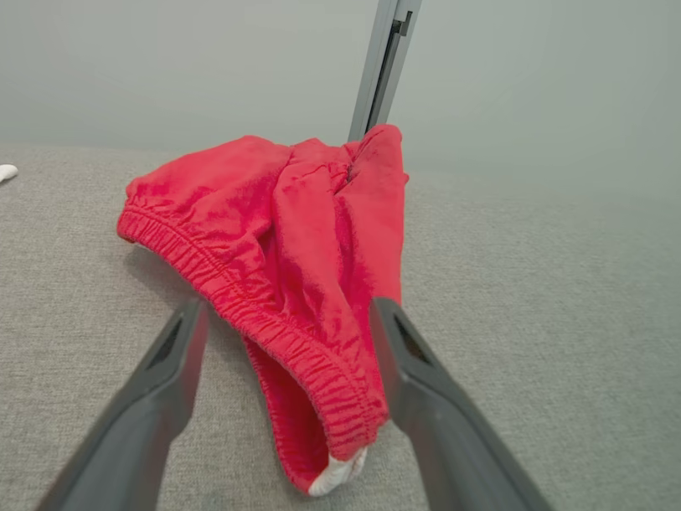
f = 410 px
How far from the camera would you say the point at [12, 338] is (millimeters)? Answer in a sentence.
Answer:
The estimated depth of the point at [12, 338] from the camera is 175 millimeters.
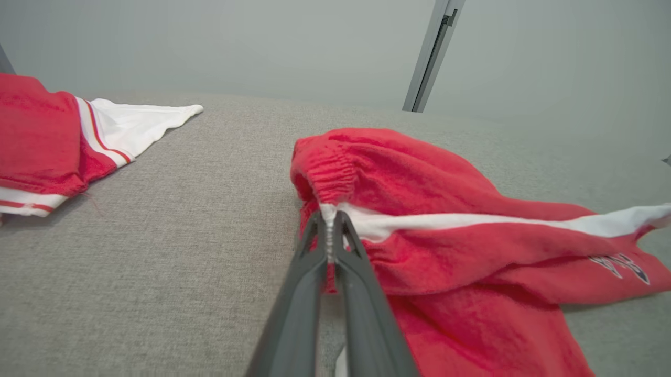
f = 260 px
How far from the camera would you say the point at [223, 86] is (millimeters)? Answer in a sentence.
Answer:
The estimated depth of the point at [223, 86] from the camera is 610 millimeters.
